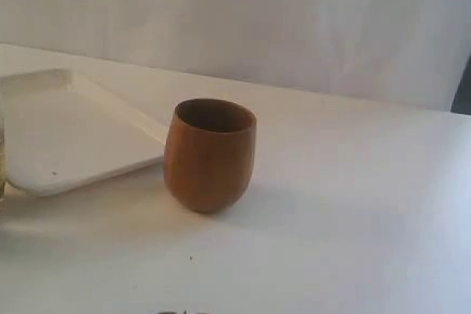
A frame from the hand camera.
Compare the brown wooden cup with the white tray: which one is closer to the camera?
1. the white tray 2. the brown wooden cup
2
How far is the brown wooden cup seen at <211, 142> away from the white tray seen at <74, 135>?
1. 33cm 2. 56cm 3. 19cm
3
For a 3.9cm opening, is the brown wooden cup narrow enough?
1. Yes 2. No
2
